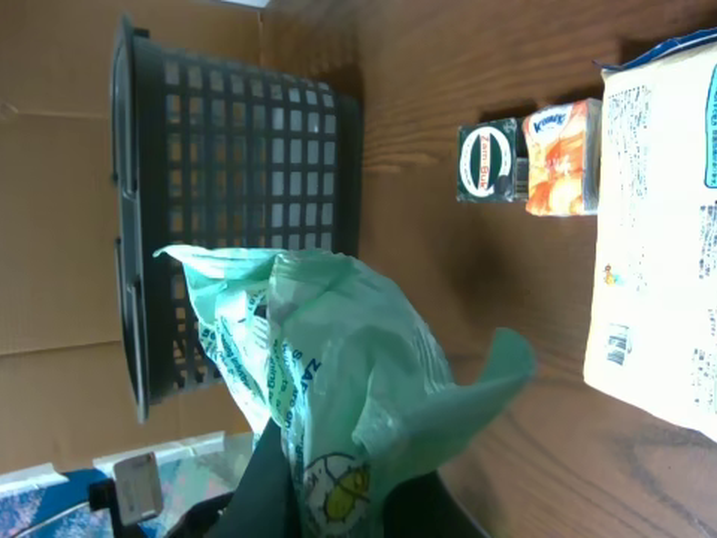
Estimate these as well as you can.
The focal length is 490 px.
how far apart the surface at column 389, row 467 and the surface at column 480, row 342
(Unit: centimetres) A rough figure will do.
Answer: ~39 centimetres
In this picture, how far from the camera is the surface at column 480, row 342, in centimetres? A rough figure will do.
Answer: ~45 centimetres
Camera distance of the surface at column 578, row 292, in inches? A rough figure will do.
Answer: ~14 inches
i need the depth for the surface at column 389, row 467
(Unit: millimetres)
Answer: ~68 millimetres
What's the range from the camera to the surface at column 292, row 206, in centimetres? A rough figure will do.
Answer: ~56 centimetres
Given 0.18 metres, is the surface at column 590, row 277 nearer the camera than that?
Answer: no
